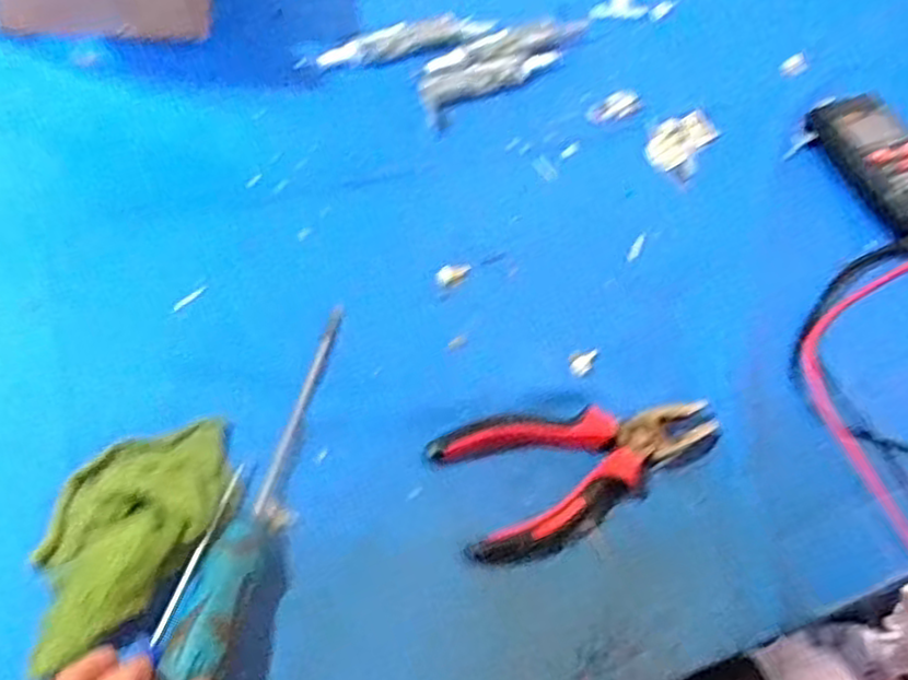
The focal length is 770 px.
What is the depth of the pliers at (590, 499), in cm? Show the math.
Edges: (470, 544), (712, 447)
Real size across the view ≈ 14.4 cm
Size in pixels = sqrt((712 - 470)^2 + (544 - 447)^2) = 261 px
Distance = focal length * real size / size in pixels = 770 * 14.4 / 261 = 42.5 cm
